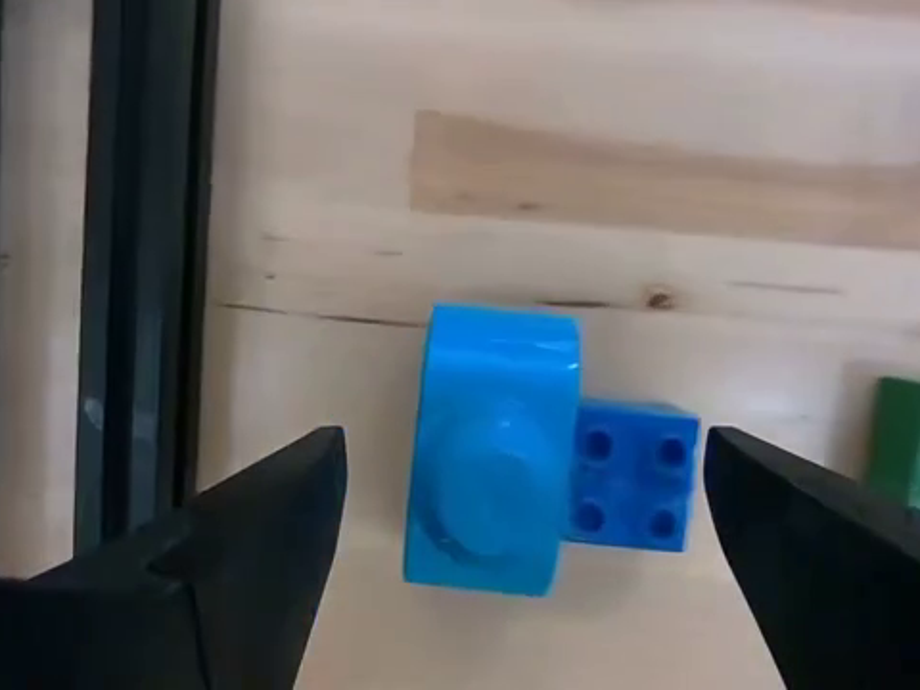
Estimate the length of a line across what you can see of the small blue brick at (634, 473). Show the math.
True span ≈ 3.2 cm
Opposite edges: (628, 547), (640, 405)
Span in the image = √((640 - 628)² + (547 - 405)²) = 143 px
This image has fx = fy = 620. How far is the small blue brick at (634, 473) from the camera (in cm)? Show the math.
Depth = focal length × true span / span in the image = 620 × 3.2 / 143 = 13.9 cm
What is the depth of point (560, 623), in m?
0.163
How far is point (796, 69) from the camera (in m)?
0.151
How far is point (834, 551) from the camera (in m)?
0.074
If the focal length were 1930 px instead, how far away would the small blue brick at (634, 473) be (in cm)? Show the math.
Depth = focal length × true span / span in the image = 1930 × 3.2 / 143 = 43.2 cm
